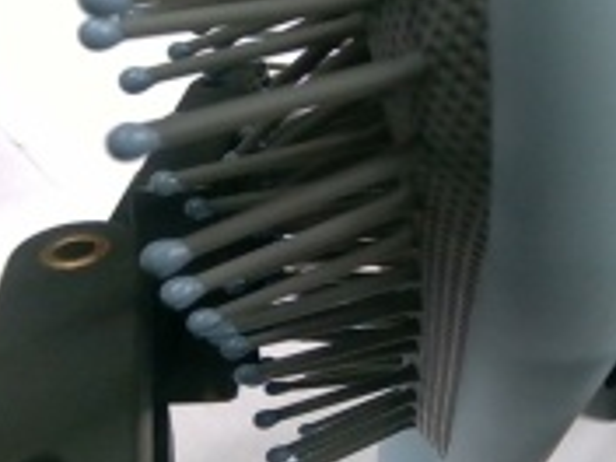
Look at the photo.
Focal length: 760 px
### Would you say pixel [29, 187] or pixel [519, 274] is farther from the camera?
pixel [29, 187]

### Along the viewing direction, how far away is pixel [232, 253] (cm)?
8.2

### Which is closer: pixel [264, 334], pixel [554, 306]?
pixel [554, 306]

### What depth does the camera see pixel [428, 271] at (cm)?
7.8

